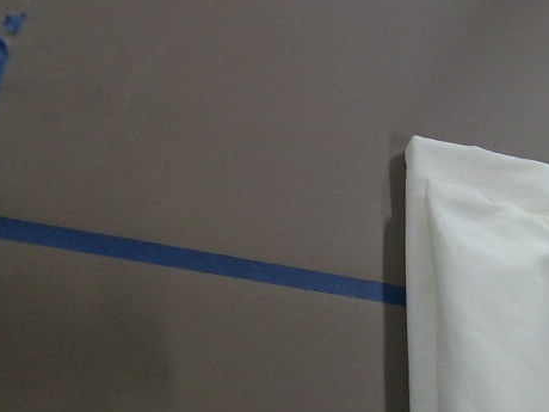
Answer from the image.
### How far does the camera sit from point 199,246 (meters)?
It's roughly 0.263 m from the lens.

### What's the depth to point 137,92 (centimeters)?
Depth: 28.9 cm.

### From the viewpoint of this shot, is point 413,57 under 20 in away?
Yes.

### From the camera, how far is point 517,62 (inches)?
Depth: 14.1 in.

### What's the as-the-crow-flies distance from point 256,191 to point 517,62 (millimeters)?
approx 201 mm

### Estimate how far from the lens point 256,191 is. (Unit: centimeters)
Looks like 28.0 cm.

